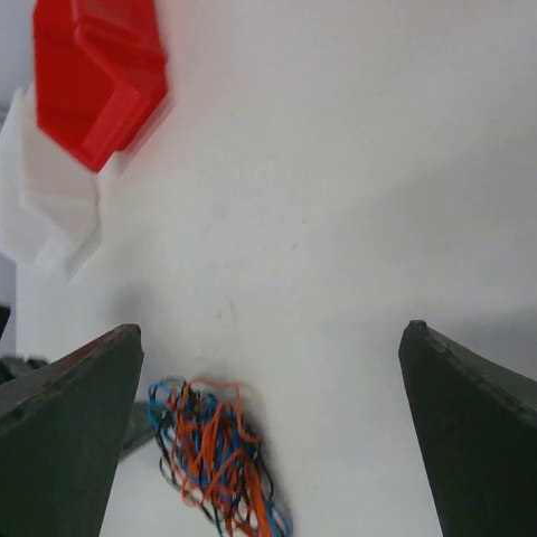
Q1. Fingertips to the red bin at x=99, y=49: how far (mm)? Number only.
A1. 322

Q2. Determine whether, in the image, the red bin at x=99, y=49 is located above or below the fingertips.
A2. above

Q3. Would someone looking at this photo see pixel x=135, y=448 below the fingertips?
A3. yes

